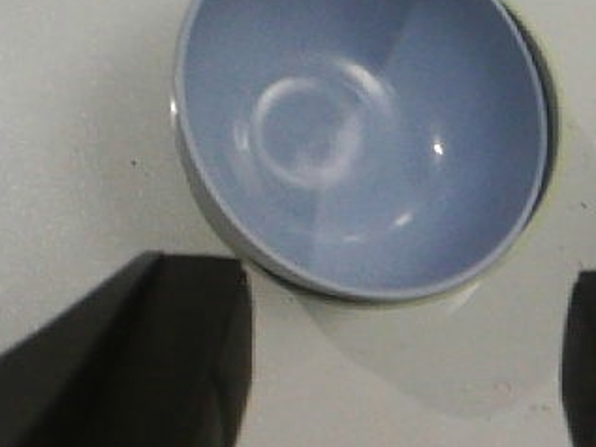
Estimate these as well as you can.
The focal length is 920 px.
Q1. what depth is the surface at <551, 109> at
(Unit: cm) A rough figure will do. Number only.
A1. 33

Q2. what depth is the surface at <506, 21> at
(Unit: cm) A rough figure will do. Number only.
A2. 33

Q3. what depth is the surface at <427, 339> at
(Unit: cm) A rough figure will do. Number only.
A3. 36

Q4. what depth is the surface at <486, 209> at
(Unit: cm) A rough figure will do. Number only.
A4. 33

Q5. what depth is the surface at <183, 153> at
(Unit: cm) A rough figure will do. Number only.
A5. 30

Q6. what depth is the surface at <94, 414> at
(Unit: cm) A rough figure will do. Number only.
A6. 9

